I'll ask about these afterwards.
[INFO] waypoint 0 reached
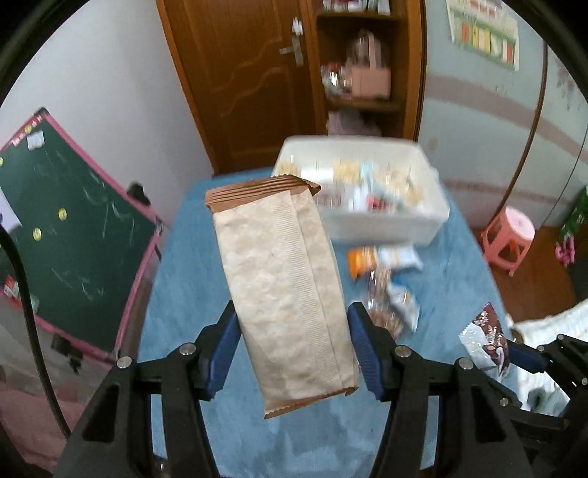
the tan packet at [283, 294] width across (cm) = 5.3
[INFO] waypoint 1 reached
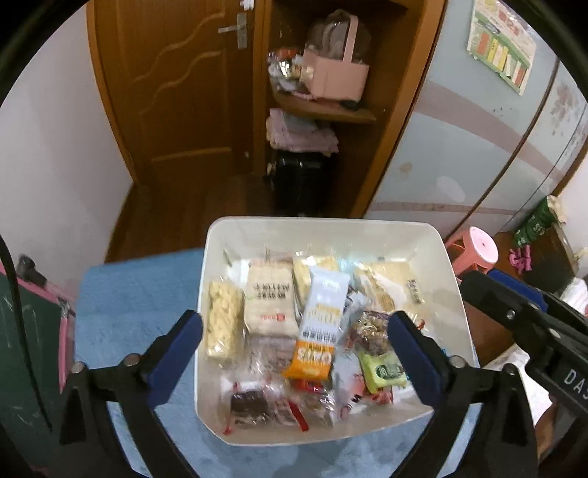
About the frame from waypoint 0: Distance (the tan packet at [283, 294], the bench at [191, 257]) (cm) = 36.5
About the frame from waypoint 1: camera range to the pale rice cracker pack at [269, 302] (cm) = 25.1
